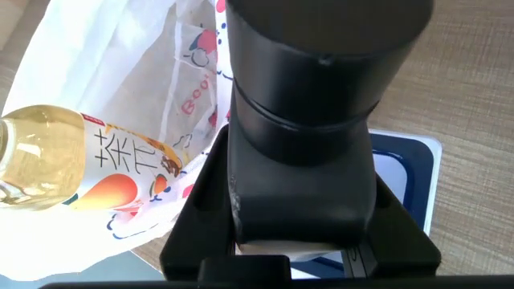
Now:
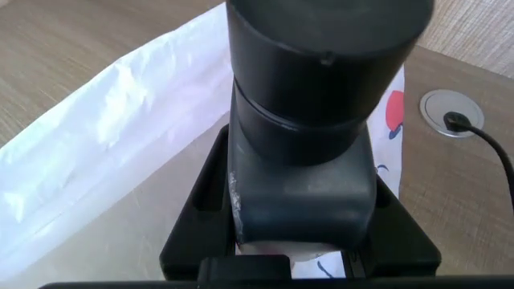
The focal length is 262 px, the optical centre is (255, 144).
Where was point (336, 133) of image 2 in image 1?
on the gripper
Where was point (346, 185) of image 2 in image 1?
moved
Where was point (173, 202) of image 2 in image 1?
[153, 89]
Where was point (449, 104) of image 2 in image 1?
out of view
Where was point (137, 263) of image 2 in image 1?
[142, 129]
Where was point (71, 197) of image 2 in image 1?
[78, 86]
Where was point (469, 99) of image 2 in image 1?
out of view
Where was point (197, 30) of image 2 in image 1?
out of view
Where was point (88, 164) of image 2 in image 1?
[78, 64]
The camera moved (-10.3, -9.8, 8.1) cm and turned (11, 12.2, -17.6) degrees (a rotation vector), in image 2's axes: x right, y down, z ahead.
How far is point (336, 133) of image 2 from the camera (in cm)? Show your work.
Match in image 1: it moves with the camera, so can't triangulate
Depth: about 5.9 cm
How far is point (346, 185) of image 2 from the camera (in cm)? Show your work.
Match in image 1: it moved, so can't triangulate
Depth: about 6.8 cm
